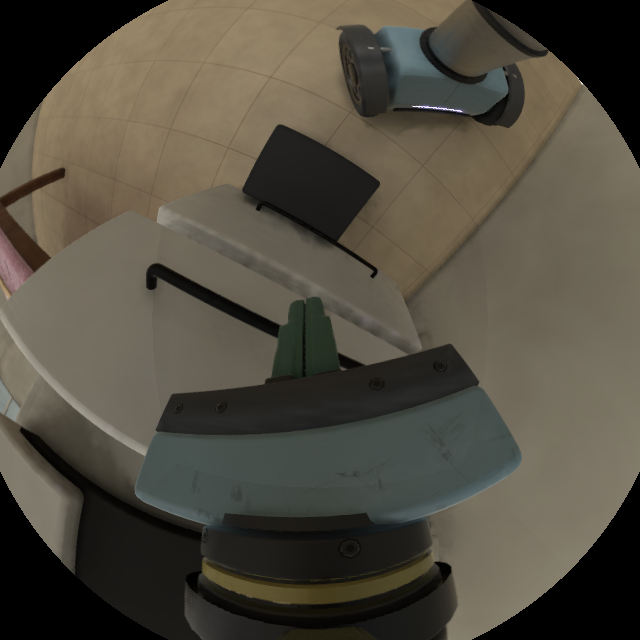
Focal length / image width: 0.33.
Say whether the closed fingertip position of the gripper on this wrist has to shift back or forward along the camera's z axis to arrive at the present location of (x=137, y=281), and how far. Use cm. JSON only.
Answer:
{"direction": "forward", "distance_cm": 6.2}

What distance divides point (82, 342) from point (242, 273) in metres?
0.276

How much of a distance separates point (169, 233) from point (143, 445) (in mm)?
349

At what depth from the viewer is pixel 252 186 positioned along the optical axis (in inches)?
23.77

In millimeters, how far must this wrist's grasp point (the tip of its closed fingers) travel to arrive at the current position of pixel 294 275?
364

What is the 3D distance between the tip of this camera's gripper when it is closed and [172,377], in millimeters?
163

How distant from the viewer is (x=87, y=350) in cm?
12.7

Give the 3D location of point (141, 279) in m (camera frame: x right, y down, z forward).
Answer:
(-0.248, -0.056, 0.220)

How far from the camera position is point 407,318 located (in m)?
0.724

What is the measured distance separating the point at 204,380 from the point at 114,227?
33.5cm

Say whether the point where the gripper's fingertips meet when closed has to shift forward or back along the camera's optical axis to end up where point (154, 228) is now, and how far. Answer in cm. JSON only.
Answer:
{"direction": "forward", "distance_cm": 13.5}

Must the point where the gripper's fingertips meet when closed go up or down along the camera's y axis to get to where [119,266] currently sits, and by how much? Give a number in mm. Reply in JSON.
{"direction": "up", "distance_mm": 71}

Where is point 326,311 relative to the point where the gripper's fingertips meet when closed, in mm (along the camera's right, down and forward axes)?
(21, -10, 263)

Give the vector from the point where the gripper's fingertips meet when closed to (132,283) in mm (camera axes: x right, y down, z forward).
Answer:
(-245, -43, 55)

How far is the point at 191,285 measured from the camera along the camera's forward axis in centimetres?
19.8

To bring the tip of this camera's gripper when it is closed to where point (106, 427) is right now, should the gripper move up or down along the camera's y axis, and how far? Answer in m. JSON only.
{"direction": "down", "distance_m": 0.106}

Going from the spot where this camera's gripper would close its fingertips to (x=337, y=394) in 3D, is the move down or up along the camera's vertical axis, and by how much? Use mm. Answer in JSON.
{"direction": "down", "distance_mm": 28}

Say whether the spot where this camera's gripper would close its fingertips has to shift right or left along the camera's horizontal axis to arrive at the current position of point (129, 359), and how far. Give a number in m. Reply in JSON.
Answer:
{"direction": "left", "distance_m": 0.192}

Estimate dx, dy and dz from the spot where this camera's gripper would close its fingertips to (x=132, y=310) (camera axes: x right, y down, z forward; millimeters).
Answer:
(-220, -5, 37)

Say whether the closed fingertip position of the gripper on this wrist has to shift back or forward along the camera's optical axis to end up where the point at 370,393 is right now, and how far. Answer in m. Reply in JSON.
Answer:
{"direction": "back", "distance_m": 0.096}
